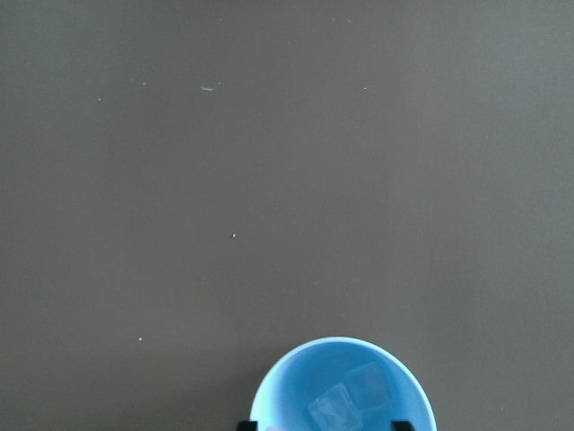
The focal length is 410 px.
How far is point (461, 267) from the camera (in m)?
0.252
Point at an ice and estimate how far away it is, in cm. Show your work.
Location: (368, 385)
Opposite edges: (361, 366), (375, 411)
Span in the image = √((375 - 361)² + (411 - 366)²) = 47 px
Real span ≈ 2.6 cm
Depth = focal length · real span / span in the image = 410 · 2.6 / 47 = 22.7 cm
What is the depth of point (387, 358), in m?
0.228
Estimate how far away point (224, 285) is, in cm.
27.6
